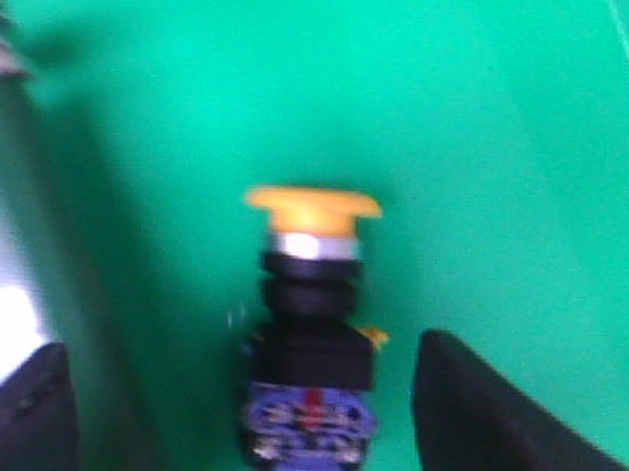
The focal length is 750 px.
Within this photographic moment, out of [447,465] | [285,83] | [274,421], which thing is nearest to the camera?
[447,465]

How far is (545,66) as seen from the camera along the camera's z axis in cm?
24.6

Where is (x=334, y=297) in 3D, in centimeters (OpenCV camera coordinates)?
(0.5, 1.7, 20.9)

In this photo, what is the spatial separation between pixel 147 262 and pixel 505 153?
0.117 metres

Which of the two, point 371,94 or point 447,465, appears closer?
point 447,465

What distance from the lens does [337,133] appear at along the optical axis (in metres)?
0.233

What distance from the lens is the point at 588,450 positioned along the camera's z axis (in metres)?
0.086

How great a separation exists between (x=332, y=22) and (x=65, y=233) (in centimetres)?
11.4

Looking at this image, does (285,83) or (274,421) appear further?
(285,83)

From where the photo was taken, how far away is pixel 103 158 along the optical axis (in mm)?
218

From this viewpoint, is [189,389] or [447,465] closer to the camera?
[447,465]

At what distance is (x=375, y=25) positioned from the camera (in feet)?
0.775

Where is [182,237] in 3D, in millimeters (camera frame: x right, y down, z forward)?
(-39, 1, 223)

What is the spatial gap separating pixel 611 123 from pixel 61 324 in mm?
182

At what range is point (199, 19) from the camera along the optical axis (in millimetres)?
225

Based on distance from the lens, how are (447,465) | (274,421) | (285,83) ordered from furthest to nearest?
1. (285,83)
2. (274,421)
3. (447,465)

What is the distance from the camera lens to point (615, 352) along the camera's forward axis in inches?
9.87

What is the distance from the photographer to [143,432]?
0.166 m

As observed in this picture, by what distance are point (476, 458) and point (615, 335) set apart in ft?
0.565

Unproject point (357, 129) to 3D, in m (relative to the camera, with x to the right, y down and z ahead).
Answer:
(0.013, -0.033, 0.235)

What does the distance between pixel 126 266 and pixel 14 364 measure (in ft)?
0.216

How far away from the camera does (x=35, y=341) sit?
0.158 m

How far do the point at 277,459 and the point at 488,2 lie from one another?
154 mm
